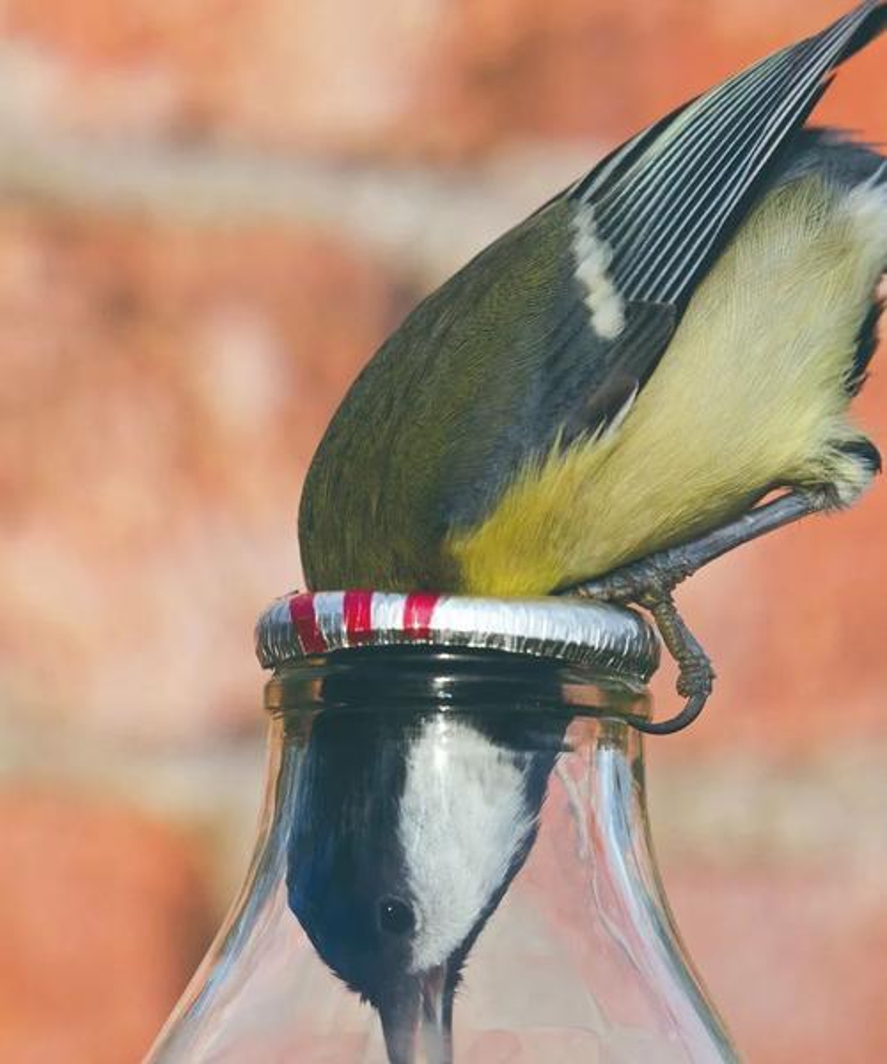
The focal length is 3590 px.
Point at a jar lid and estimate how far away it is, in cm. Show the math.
Location: (458, 626)
Edge pixels: (259, 619), (657, 641)
Apparent span = √((657 − 259)² + (641 − 619)²) = 399 px
Actual span ≈ 3.9 cm
Depth = focal length × actual span ÷ apparent span = 3590 × 3.9 ÷ 399 = 35.1 cm
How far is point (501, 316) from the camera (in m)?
0.407
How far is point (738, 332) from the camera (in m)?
0.436
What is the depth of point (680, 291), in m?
0.431
